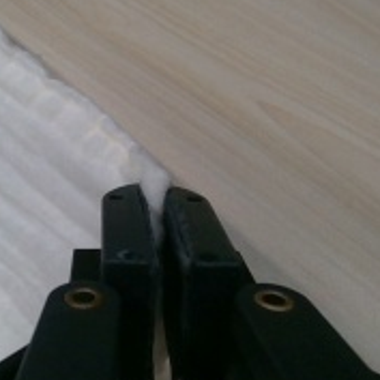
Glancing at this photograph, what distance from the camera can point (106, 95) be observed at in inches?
6.96

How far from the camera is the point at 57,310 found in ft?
0.21

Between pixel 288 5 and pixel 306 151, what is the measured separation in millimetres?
75

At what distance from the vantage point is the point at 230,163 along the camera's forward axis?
16.9 cm

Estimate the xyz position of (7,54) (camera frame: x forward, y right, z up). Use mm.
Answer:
(172, -71, 53)

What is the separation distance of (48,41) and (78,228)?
9.0 cm

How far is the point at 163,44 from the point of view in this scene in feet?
0.63

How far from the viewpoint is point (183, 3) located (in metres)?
0.20

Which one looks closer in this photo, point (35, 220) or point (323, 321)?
point (323, 321)

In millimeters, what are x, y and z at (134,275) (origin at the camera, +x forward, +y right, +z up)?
(75, -9, -14)

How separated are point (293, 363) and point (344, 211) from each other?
0.370 ft

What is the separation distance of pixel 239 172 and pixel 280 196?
16mm

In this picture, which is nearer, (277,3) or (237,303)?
(237,303)

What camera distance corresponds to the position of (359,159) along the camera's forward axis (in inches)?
6.93

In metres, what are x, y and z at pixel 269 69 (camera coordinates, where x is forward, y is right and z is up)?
(0.192, 0.030, 0.047)

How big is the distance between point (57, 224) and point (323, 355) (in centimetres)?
9.9

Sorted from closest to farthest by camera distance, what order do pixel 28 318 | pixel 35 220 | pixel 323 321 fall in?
pixel 323 321
pixel 28 318
pixel 35 220

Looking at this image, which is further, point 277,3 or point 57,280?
point 277,3

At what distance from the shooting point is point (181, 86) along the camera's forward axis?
183 mm

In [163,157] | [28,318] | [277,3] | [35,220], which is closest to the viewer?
[28,318]

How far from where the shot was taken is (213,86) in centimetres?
18.5

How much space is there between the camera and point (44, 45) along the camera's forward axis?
18.5cm
